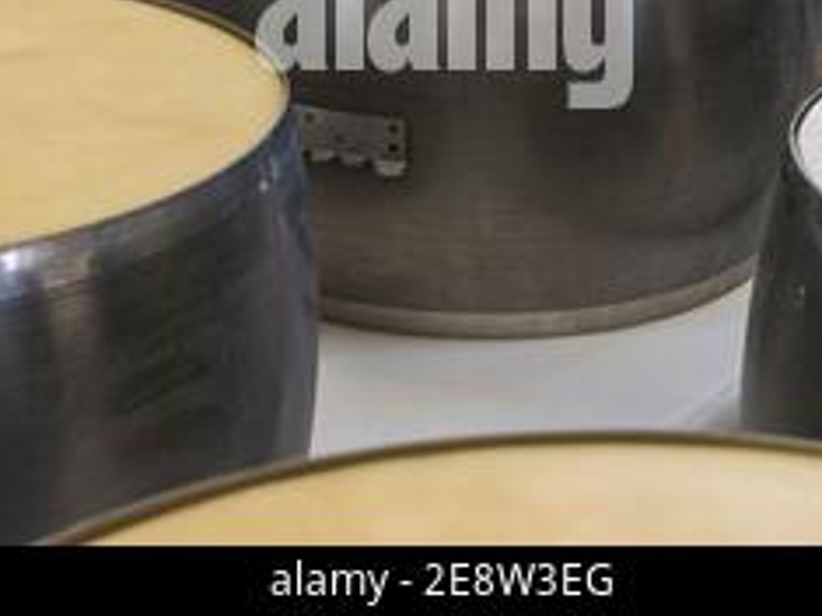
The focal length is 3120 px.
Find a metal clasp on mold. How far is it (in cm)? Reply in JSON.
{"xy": [351, 141], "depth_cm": 213.6}
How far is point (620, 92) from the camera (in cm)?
213.1
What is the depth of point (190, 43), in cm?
199.1
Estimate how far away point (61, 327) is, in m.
1.715
